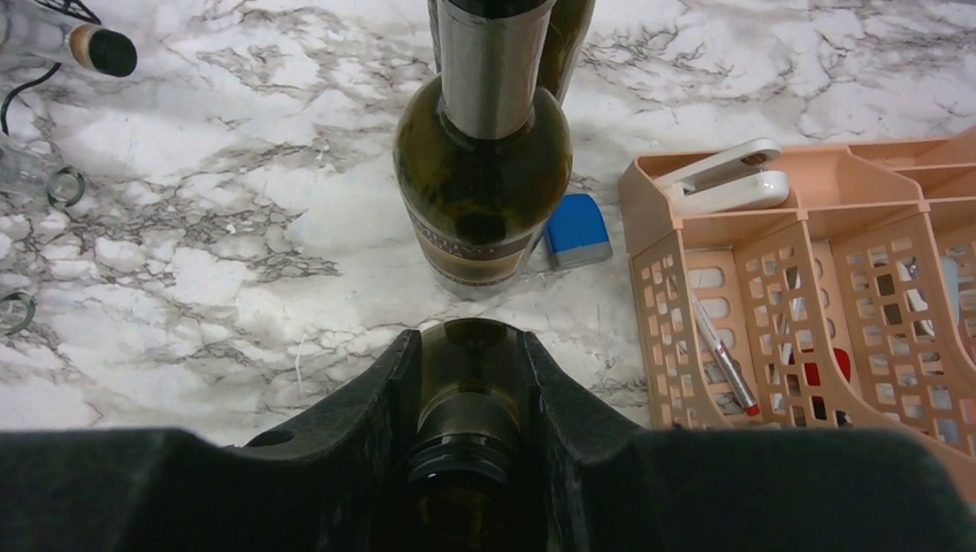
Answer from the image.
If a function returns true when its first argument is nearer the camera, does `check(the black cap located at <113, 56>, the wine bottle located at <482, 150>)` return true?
no
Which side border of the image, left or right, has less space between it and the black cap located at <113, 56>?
left
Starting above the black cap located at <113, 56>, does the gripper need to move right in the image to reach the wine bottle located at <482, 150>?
yes
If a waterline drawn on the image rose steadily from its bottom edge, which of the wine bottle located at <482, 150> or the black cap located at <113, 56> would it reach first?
the wine bottle
